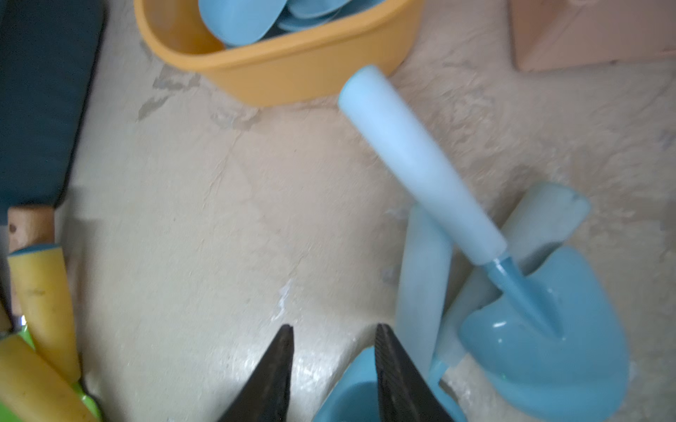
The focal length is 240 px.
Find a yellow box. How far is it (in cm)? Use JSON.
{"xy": [299, 66], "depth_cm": 12.5}
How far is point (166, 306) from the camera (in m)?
0.183
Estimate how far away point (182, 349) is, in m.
0.176
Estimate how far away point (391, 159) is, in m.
0.116
